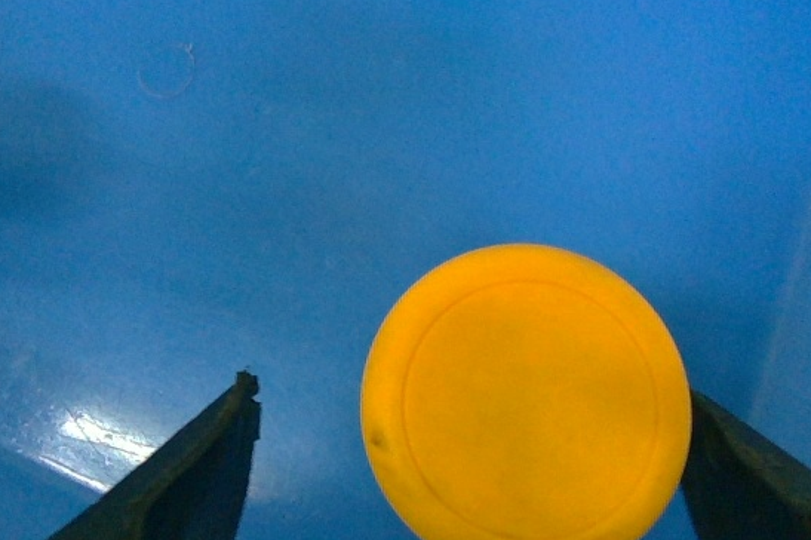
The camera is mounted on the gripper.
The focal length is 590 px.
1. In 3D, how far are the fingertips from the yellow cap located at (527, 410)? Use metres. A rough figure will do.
0.03 metres
